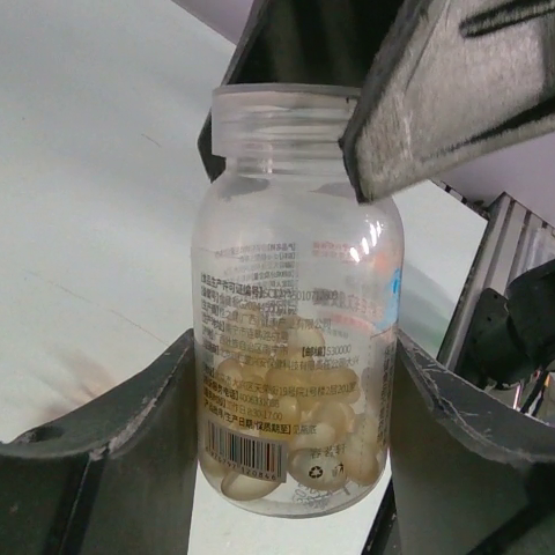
Q1. For a two-finger grasp, how wide is the vial seen at column 297, row 251?
A1. 1.8 in.

Q2. How long is the vial seen at column 297, row 251 from one end to the other?
A2. 3.5 in.

